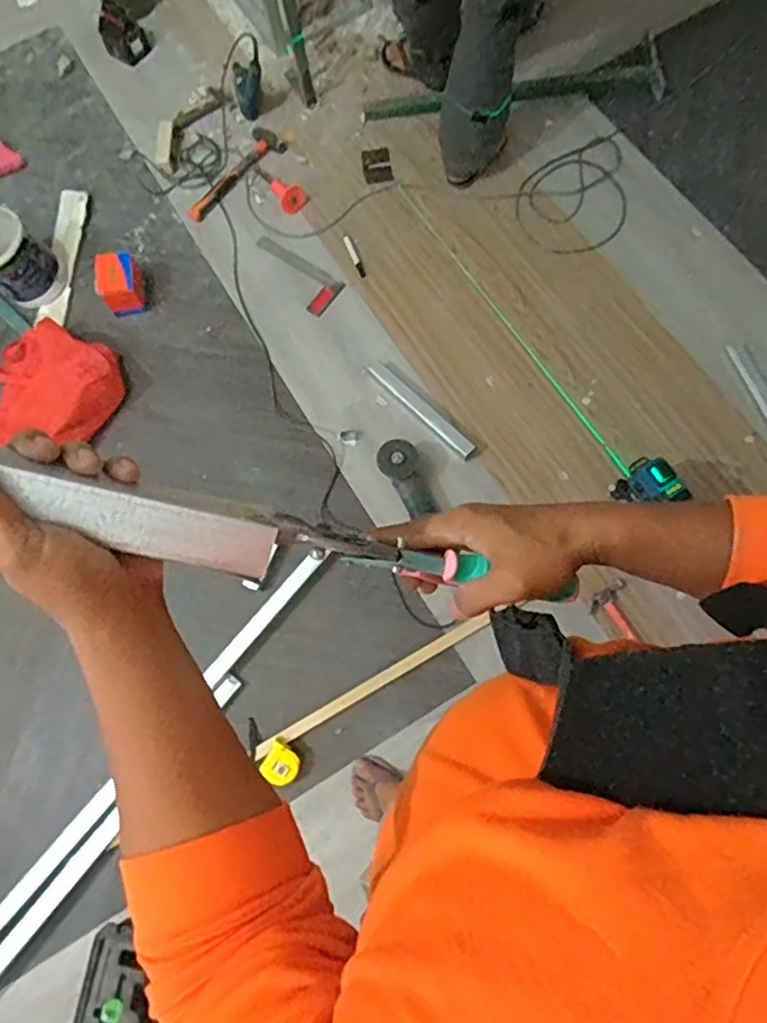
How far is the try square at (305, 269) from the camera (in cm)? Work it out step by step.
Opposite edges: (257, 243), (338, 295)
True size ≈ 26.9 cm
Size in pixels = √((338 − 257)² + (295 − 243)²) = 96 px
Focal length ≈ 630 px
Distance from the camera = focal length × true size / size in pixels = 630 × 26.9 / 96 = 176.5 cm
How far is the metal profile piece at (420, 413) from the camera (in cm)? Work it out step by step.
Opposite edges: (371, 365), (473, 457)
True size ≈ 34.9 cm
Size in pixels = √((473 − 371)² + (457 − 365)²) = 137 px
Distance from the camera = focal length × true size / size in pixels = 630 × 34.9 / 137 = 160.5 cm
